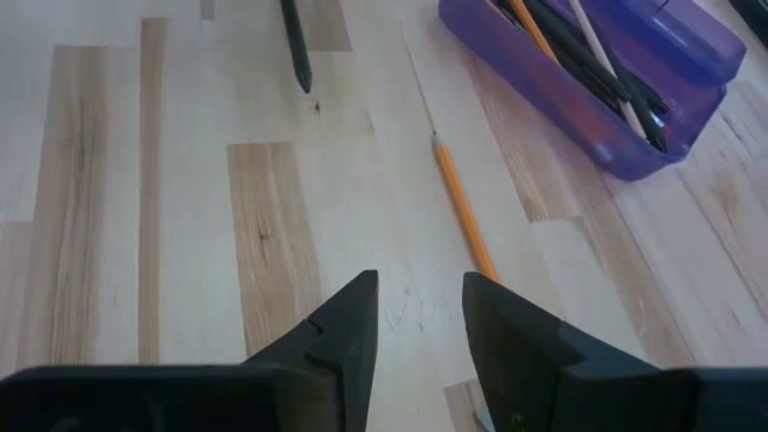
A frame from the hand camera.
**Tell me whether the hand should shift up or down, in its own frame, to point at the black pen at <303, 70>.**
up

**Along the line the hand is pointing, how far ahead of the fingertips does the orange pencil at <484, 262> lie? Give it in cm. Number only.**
11.0

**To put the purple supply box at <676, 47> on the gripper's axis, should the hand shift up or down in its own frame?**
up

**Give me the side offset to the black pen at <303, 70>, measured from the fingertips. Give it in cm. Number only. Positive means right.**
-6.5

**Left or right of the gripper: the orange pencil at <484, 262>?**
right

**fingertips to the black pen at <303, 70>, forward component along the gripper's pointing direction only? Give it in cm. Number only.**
17.7

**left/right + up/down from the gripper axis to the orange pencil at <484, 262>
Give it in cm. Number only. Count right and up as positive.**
[4.7, -4.9]

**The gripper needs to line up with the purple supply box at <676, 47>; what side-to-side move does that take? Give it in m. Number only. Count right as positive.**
0.234

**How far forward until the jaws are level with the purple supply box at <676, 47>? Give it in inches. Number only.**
10.3

